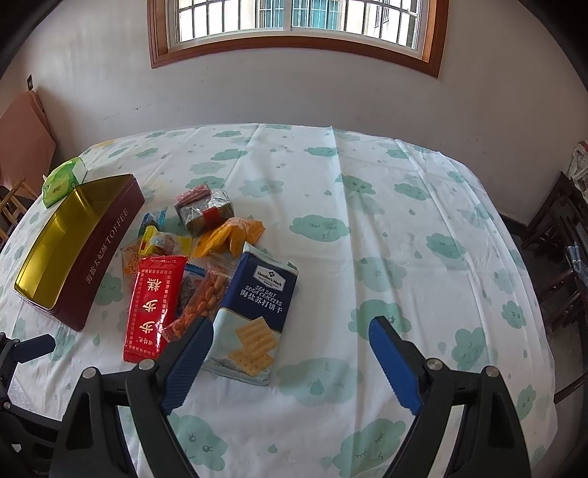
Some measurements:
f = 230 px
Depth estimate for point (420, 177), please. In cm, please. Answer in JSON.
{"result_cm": 37.0}

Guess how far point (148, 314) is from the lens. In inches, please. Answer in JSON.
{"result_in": 6.7}

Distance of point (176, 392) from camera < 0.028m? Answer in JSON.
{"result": false}

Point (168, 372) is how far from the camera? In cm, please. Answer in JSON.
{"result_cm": 6.5}

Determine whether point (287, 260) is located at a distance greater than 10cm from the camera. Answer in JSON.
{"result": true}

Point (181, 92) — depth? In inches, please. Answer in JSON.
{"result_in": 36.4}

